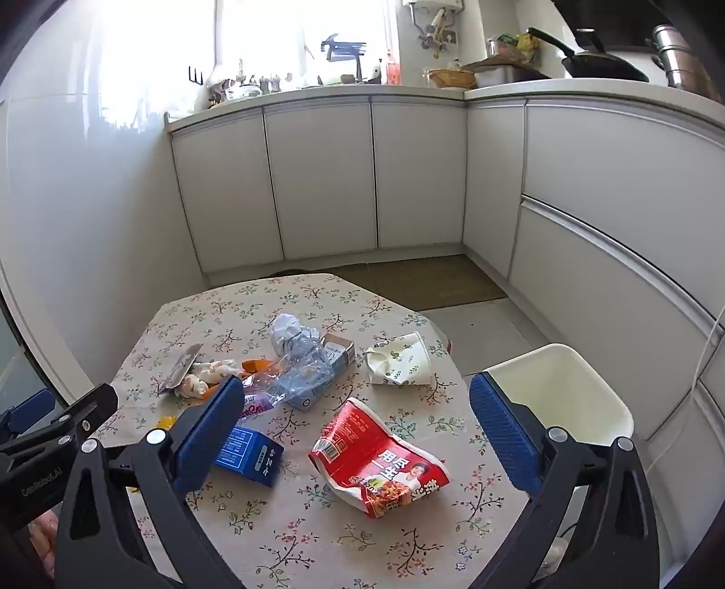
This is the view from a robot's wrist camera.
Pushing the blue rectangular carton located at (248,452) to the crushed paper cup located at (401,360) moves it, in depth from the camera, farther
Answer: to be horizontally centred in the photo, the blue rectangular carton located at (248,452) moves right.
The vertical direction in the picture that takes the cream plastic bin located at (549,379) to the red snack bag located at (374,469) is down.
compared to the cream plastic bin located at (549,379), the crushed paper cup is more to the left in this shot.
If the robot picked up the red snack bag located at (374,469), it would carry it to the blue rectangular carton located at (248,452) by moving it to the left in the frame.
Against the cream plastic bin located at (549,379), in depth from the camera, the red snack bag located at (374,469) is closer.
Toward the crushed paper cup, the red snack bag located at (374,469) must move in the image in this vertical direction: up.
